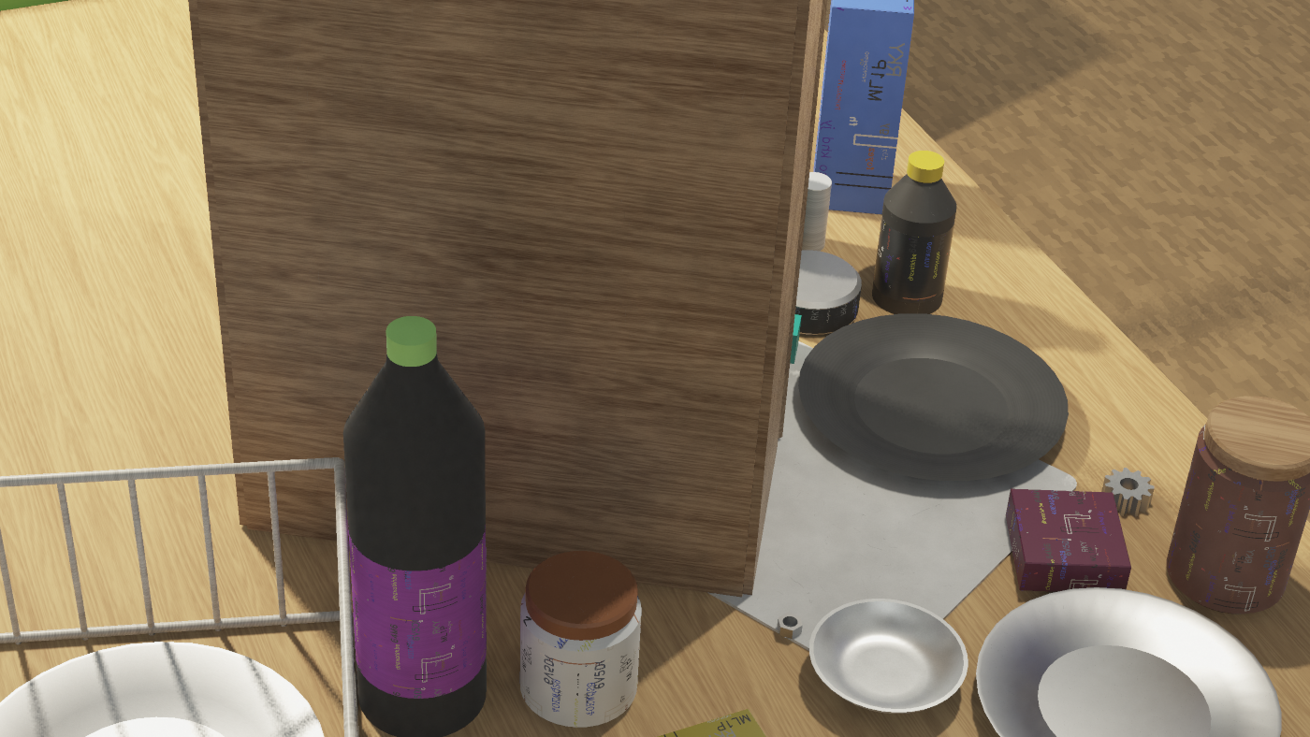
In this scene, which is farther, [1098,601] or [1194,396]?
[1194,396]

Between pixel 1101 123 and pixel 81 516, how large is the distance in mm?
2499

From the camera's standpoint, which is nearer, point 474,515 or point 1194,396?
point 474,515

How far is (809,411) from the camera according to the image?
172.6 centimetres

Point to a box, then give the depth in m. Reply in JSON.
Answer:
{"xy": [863, 100], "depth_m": 1.919}

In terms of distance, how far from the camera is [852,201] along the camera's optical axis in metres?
1.984

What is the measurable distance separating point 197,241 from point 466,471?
0.665 m

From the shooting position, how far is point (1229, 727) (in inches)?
58.56

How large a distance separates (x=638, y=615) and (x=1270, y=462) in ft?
1.485

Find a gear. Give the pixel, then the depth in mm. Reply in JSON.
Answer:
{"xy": [1129, 491], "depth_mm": 1668}

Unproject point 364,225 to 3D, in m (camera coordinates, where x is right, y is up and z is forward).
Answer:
(-0.192, 0.094, 1.428)

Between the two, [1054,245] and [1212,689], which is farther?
[1054,245]

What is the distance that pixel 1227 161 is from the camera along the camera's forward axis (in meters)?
3.664

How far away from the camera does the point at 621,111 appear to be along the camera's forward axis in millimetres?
1345

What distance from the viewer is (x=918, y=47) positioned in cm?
393.0

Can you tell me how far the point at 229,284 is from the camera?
58.06 inches

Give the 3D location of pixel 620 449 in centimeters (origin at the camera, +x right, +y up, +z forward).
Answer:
(-2.4, -5.6, 151.0)

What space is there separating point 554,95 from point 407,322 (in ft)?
0.558

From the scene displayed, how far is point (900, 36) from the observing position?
1.877 metres
